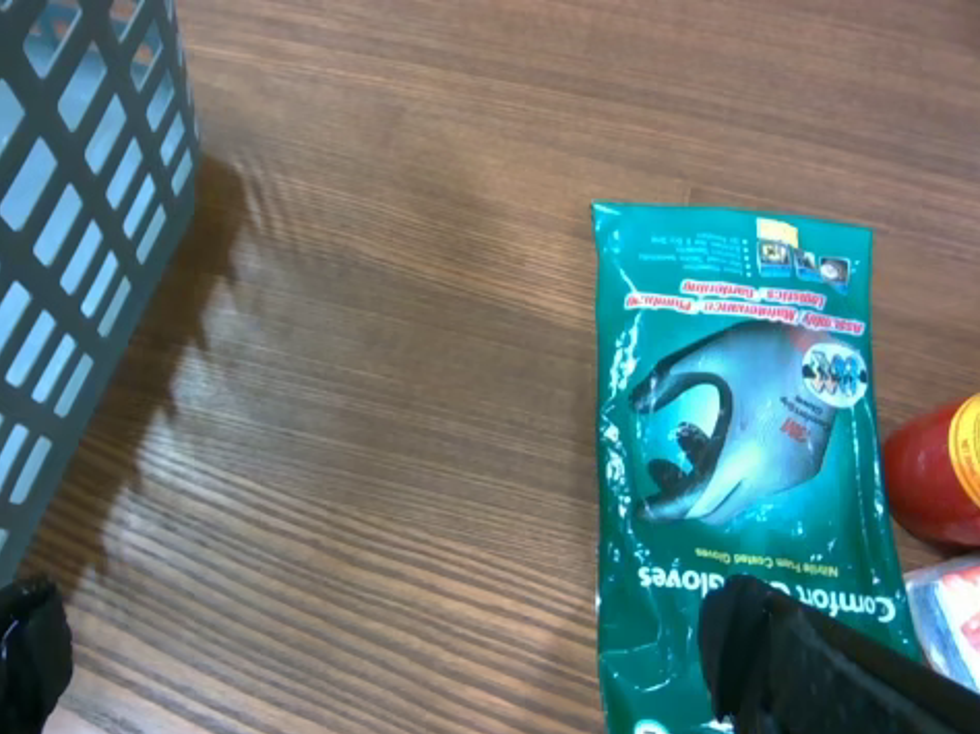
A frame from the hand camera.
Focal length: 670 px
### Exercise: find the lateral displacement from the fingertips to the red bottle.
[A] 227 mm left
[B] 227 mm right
B

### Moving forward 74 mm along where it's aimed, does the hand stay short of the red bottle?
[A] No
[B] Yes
B

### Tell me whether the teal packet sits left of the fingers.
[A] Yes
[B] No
B

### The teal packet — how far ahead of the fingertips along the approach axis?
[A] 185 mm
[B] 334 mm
A

